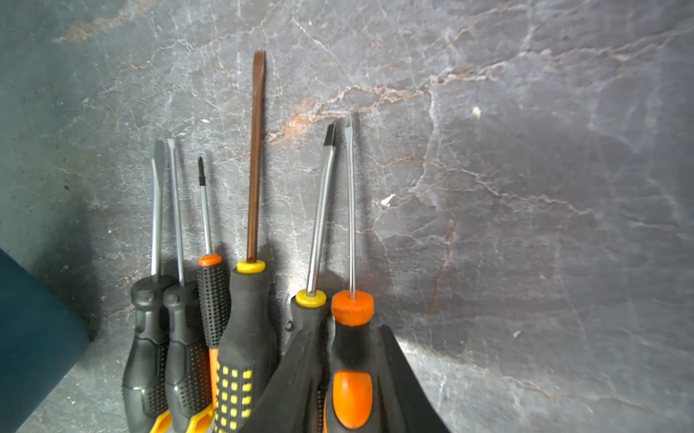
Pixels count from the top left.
Depth estimate for the surface at 200,78, please. (in cm) Tell me briefly.
Close to 13.1 cm.

Please determine whether the surface at 135,184 is closer to the camera than the surface at 243,87. Answer yes or no.
no

Can you tell if the surface at 262,406 is closer to the camera than the surface at 401,317? Answer yes or no.
yes

In this picture, how far from the camera is the surface at 586,350 in cm? Answer in a sentence.
The camera is 9.3 cm from the surface at 586,350.

How far is the surface at 477,259 from where the picture was taken in cm? Tell me briefly.
10.1 cm or so.

